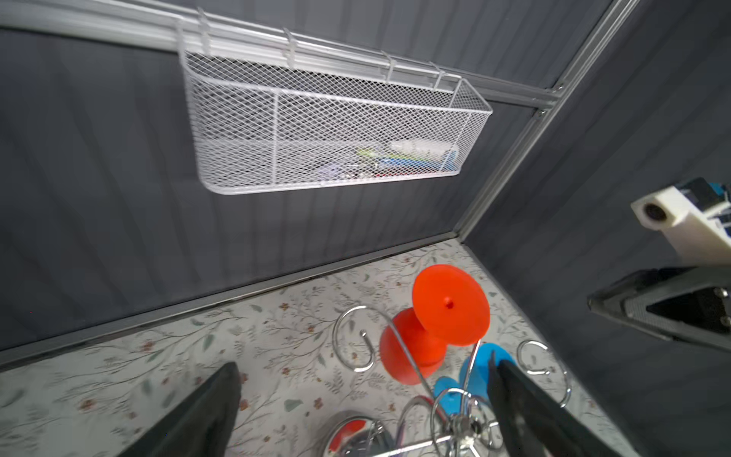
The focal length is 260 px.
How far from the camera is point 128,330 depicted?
1.503ft

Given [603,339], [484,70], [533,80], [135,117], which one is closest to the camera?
[135,117]

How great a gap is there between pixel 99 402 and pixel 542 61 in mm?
997

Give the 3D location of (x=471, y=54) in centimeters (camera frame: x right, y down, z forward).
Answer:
(18.7, -28.7, 45.1)

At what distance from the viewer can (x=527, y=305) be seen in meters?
0.796

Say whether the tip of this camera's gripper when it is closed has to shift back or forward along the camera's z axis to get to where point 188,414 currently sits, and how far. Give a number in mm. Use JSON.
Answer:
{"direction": "back", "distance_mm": 27}

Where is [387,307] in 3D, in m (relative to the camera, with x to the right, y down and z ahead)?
(0.056, 0.185, 0.640)

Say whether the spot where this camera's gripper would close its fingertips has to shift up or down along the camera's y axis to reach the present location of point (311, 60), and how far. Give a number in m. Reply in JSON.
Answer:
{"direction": "up", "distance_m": 0.243}

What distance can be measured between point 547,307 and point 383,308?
501mm

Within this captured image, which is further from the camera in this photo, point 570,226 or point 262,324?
point 570,226

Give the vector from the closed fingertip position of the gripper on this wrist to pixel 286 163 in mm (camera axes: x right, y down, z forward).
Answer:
(-85, -116, 181)

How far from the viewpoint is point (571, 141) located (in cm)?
64.1

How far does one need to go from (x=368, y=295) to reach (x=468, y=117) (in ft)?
1.442

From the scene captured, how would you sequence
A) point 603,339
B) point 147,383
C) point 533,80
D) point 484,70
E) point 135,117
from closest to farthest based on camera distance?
point 135,117, point 147,383, point 484,70, point 533,80, point 603,339

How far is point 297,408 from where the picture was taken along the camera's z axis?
17.82 inches

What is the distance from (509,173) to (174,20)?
0.816 m

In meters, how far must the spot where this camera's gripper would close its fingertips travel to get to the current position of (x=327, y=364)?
0.472

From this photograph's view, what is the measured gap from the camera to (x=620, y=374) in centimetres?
62.6

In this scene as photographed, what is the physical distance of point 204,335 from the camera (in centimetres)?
48.7

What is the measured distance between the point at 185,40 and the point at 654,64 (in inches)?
31.71

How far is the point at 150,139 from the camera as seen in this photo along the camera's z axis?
1.027 ft

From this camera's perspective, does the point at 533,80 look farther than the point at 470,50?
Yes

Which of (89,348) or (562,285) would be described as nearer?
(89,348)

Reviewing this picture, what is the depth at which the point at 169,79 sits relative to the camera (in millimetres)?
283

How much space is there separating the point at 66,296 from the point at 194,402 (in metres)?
0.539

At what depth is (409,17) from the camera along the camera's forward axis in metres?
0.355

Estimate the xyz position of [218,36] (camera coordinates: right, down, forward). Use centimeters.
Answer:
(-15.0, -18.4, 26.2)
